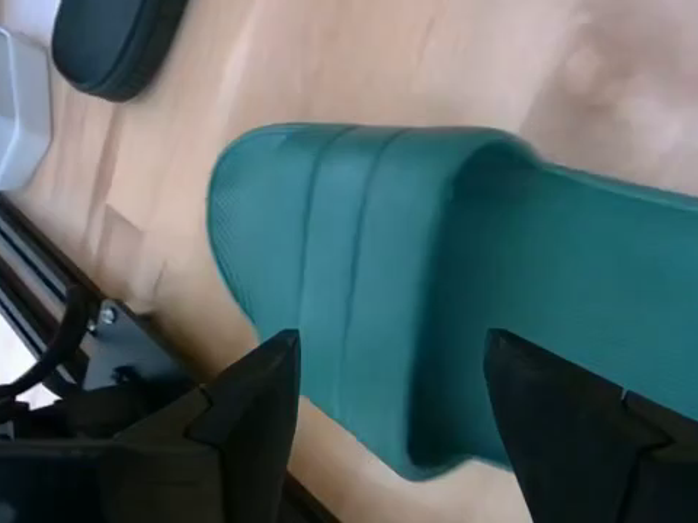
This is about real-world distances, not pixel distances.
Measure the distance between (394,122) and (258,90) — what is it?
8.1 cm

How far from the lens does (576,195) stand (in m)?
0.14

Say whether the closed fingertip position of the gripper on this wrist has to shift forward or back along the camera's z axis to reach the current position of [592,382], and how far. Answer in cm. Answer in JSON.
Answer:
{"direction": "back", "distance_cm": 3.4}

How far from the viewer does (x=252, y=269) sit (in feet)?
0.59

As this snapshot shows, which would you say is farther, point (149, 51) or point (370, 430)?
point (149, 51)

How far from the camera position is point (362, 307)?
13.9cm

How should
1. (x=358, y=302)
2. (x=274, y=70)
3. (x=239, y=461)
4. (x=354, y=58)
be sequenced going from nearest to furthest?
(x=239, y=461)
(x=358, y=302)
(x=354, y=58)
(x=274, y=70)

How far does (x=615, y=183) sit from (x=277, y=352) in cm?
10.8

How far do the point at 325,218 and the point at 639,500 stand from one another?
4.28 inches

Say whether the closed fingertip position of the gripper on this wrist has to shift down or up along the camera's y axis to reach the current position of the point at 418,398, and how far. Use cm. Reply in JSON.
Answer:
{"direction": "down", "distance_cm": 2.1}

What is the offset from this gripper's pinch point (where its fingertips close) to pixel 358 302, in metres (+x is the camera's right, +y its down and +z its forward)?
(-0.005, -0.008, 0.031)

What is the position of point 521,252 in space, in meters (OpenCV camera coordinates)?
(0.054, -0.003, 0.148)

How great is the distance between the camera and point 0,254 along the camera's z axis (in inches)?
15.14

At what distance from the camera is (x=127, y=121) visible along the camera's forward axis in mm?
296

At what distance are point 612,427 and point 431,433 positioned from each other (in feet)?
0.31

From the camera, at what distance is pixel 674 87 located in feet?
0.47

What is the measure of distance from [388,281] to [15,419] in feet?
0.56

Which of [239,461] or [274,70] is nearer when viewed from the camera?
[239,461]

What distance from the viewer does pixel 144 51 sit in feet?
0.83

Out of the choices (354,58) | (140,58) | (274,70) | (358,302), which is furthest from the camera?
(140,58)

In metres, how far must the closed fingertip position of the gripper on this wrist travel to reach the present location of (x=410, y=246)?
0.03

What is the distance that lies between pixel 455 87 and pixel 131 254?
225mm

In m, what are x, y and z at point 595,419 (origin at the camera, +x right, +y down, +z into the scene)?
(0.033, 0.021, 0.064)

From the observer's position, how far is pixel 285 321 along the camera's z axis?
0.543 ft

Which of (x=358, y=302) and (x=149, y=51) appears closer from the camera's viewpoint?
(x=358, y=302)

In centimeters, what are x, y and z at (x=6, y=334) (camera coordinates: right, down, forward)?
(-30.0, 6.4, 40.0)

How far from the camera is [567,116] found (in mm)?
159
